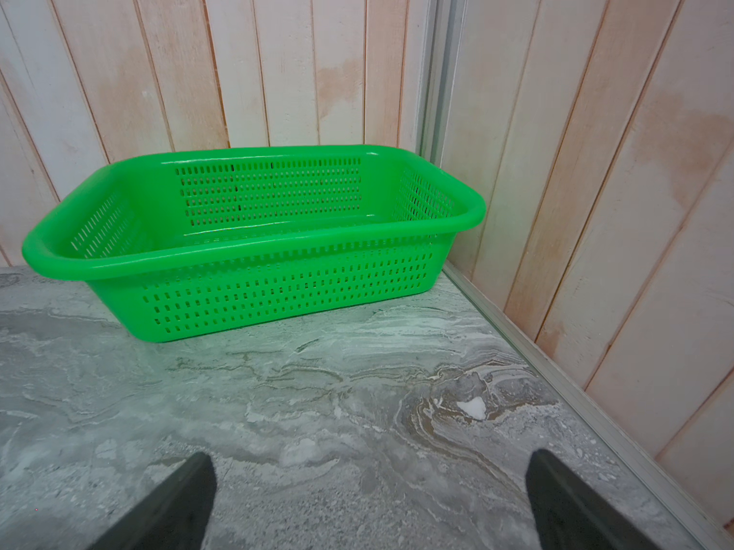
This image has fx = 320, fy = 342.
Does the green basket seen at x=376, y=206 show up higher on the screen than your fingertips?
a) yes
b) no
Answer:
a
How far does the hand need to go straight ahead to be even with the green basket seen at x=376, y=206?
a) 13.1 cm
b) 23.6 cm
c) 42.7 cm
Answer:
c
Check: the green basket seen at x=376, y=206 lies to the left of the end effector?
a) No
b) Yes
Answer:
a
